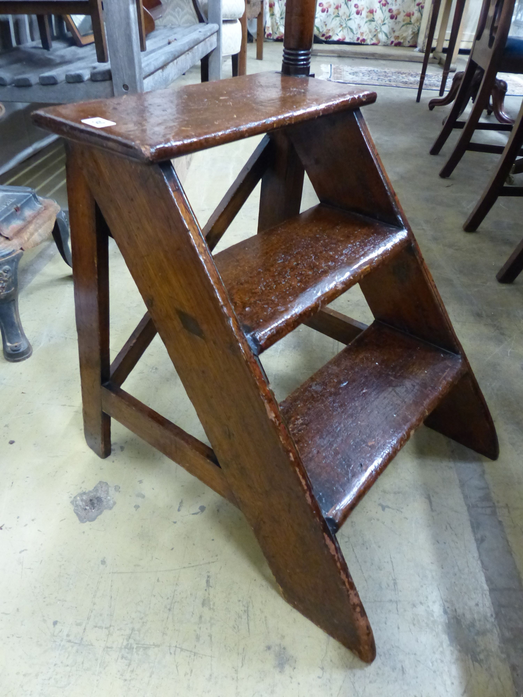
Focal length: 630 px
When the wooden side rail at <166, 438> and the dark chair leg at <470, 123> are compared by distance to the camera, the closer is the wooden side rail.
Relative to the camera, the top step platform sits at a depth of 78.5 cm.
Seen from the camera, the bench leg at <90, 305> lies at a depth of 92.7 cm.
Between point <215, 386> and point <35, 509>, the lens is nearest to point <215, 386>.
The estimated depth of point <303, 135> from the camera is 99.1 cm.
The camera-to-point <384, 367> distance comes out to 101.6 cm.
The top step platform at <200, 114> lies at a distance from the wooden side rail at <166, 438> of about 46.1 cm.
